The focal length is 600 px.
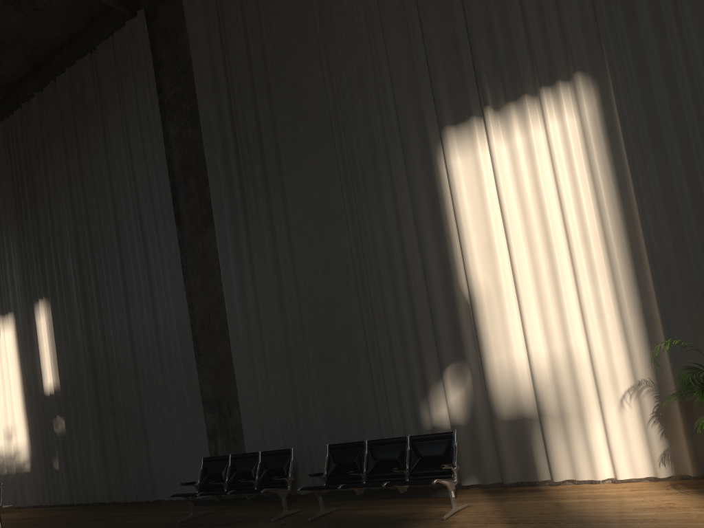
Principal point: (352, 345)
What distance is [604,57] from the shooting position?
20.9ft

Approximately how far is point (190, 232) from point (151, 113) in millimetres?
2283

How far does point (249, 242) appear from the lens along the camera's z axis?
30.7 feet

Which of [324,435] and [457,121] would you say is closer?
[457,121]

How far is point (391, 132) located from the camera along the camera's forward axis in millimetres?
7882

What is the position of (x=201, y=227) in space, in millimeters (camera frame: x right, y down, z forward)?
(-2552, -1992, 10218)

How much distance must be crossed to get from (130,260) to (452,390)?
6.75 metres

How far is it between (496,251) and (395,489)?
343 centimetres

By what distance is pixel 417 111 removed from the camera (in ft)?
25.1

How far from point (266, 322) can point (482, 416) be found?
3632 millimetres

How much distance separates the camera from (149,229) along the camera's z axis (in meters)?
10.7

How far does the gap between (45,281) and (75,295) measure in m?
1.23

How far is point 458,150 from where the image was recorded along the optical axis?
735cm

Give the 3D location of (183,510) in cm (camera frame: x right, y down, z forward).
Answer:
(-269, 263, 965)

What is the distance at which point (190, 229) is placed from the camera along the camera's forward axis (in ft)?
34.0

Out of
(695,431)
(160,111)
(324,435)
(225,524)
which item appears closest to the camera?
(695,431)

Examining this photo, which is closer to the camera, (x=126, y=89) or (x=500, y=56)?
(x=500, y=56)

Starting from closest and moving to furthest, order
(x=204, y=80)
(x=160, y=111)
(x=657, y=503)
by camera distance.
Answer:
(x=657, y=503) → (x=204, y=80) → (x=160, y=111)

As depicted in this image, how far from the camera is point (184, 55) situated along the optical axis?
407 inches

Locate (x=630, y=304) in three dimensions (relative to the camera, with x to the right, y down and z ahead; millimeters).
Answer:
(2892, -431, 6283)

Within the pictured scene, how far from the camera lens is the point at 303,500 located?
28.6 feet

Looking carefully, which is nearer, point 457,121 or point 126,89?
point 457,121

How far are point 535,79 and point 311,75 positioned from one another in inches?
129
